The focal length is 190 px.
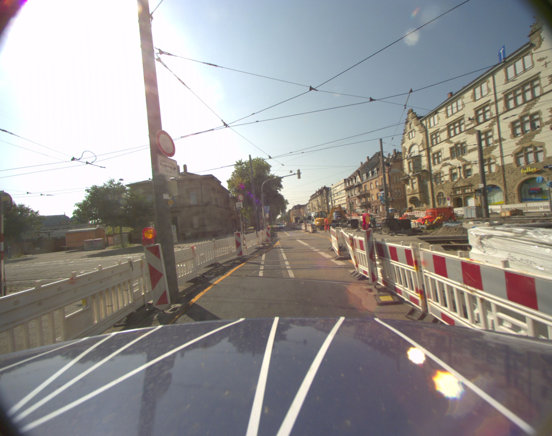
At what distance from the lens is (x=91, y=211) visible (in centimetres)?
2282

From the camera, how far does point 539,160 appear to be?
2183cm

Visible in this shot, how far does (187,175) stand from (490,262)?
38348mm

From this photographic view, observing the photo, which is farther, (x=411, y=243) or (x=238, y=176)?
(x=238, y=176)

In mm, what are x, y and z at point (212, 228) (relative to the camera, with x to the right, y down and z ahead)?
(-10680, 1371, 32078)

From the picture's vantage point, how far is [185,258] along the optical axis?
18.2 feet

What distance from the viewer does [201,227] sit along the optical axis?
105 ft

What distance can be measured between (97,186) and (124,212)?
14.2ft

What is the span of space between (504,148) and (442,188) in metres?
10.1

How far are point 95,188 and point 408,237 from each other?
3272 cm

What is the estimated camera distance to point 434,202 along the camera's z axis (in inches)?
1422

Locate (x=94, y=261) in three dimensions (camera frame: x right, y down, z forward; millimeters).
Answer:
(-14369, 3215, 15274)

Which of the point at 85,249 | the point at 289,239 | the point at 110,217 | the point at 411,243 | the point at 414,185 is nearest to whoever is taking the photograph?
the point at 411,243

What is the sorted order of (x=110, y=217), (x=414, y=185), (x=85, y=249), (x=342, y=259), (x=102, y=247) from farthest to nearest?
(x=414, y=185) > (x=85, y=249) > (x=102, y=247) > (x=110, y=217) > (x=342, y=259)

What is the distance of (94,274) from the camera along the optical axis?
9325 millimetres

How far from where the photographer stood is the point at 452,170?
3232 centimetres

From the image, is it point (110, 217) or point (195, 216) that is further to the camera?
point (195, 216)

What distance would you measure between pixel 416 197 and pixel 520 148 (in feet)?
57.4

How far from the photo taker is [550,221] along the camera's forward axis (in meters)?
14.0

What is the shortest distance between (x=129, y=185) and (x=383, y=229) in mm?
36525

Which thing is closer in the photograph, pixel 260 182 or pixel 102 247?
pixel 102 247

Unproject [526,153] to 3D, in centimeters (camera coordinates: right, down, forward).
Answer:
(2936, -786, 2283)

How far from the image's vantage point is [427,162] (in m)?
36.5
